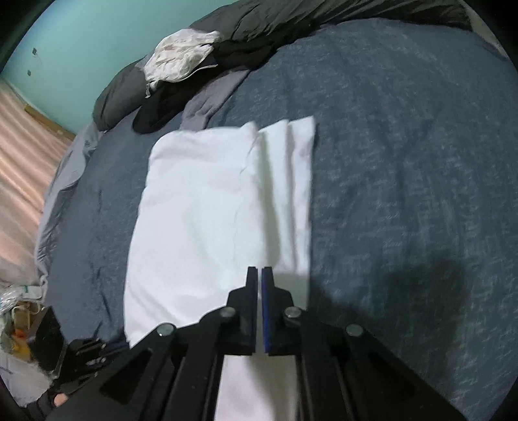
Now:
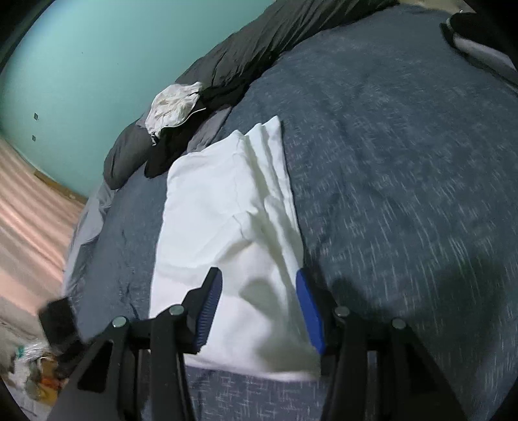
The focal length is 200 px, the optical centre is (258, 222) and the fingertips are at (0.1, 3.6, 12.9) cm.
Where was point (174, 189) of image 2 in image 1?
[156, 177]
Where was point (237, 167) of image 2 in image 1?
[243, 183]
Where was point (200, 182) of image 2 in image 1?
[190, 181]
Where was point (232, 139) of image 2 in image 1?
[243, 134]
